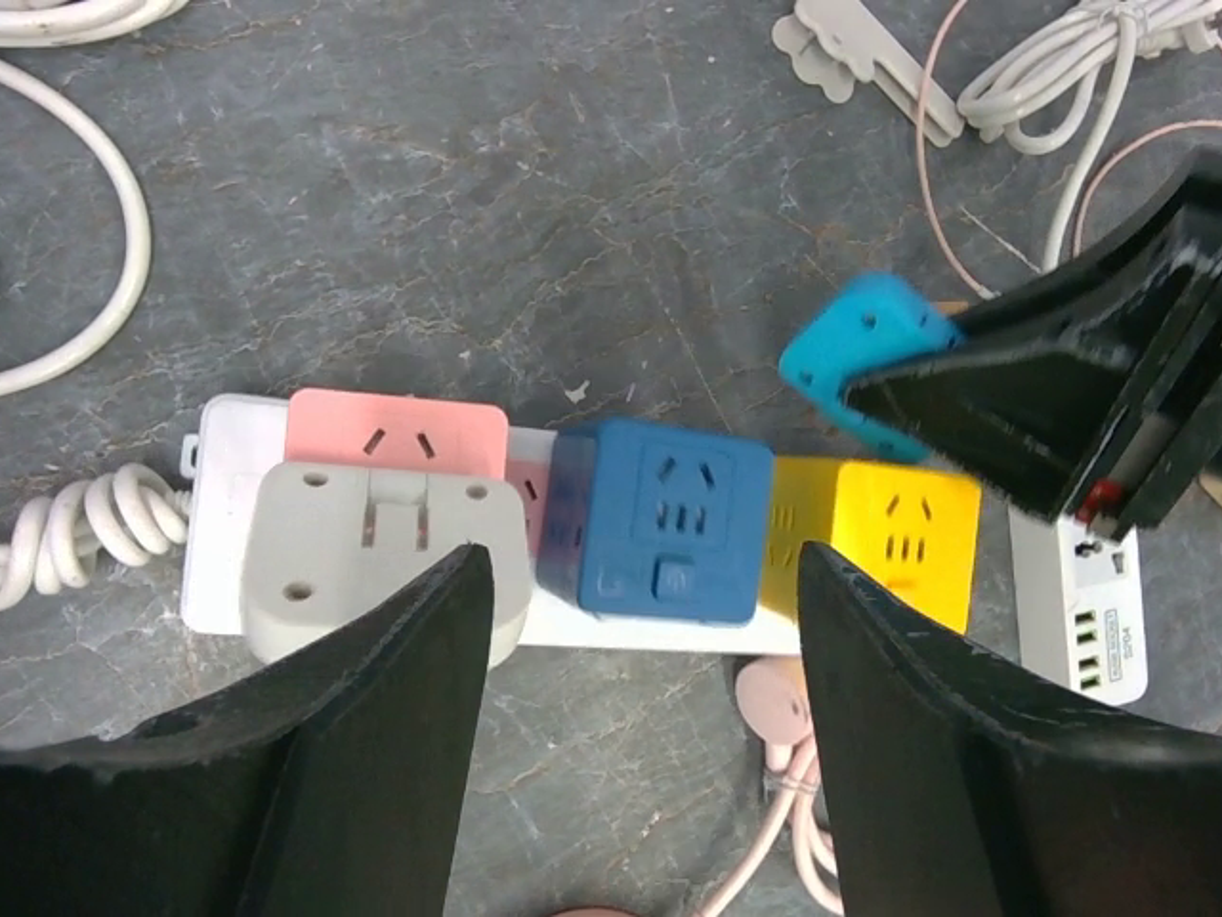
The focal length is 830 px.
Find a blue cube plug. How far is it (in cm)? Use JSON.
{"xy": [659, 488], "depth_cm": 25.2}
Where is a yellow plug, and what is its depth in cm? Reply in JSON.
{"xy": [890, 514], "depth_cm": 28.0}
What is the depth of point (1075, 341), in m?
0.23
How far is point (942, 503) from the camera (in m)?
0.29
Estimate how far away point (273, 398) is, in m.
0.30
